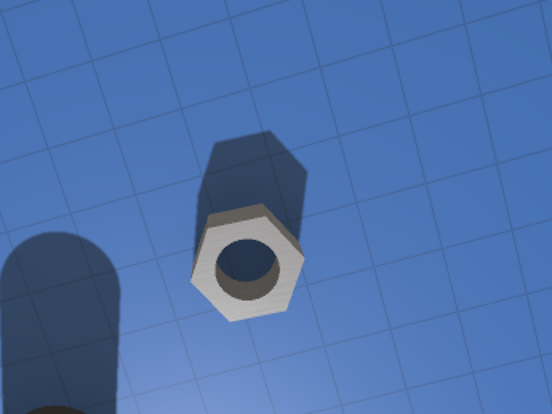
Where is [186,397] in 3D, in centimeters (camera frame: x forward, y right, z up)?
(25.1, -3.3, -6.8)

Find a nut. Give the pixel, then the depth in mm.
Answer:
[255,291], 232 mm

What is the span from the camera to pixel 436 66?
228 millimetres

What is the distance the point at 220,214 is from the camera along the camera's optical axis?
0.758 ft

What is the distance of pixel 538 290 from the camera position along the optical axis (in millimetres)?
250

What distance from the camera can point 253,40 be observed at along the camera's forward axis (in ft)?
0.727

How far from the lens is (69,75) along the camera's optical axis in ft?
0.720

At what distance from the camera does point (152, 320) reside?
0.796 feet

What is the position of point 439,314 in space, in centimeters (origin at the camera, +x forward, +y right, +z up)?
(24.9, 5.5, -3.6)

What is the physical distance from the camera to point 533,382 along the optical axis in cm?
25.8

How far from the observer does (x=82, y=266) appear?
236 millimetres
